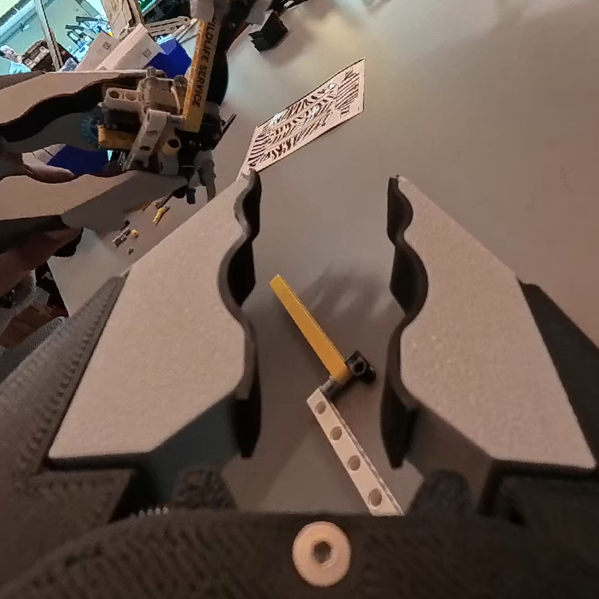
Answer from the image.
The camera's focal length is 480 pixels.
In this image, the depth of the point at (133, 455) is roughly 68 millimeters.
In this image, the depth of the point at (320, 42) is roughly 553 millimeters.
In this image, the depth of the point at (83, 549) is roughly 57 millimeters.
